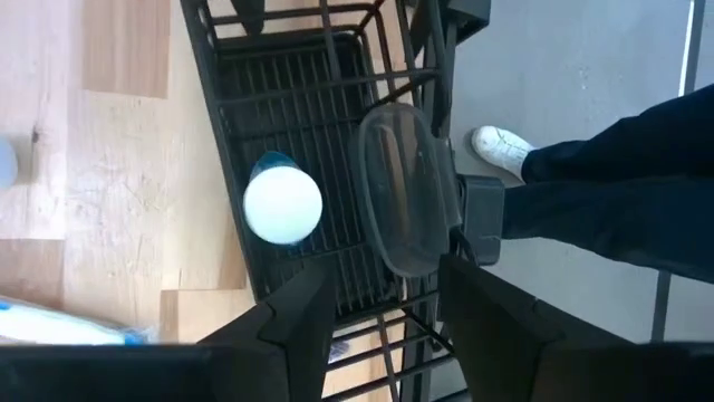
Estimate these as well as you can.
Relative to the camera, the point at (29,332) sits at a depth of 16.4 cm.
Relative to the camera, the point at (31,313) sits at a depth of 16.5 cm.
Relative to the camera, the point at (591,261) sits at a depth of 131.8 cm.
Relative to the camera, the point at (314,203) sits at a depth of 10.3 cm.
